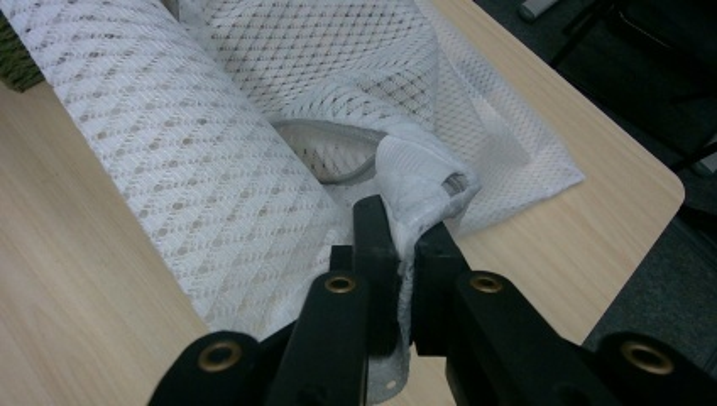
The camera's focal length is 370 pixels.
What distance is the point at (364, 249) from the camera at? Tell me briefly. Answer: In this image, the depth of the point at (364, 249) is roughly 3.2 inches.
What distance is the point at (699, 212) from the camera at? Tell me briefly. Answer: In this image, the depth of the point at (699, 212) is roughly 47.3 inches.
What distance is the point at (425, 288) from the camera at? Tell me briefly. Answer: In this image, the depth of the point at (425, 288) is roughly 3.1 inches.
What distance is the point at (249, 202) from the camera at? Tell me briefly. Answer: In this image, the depth of the point at (249, 202) is roughly 5.2 inches.
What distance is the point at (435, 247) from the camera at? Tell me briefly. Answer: In this image, the depth of the point at (435, 247) is roughly 3.2 inches.
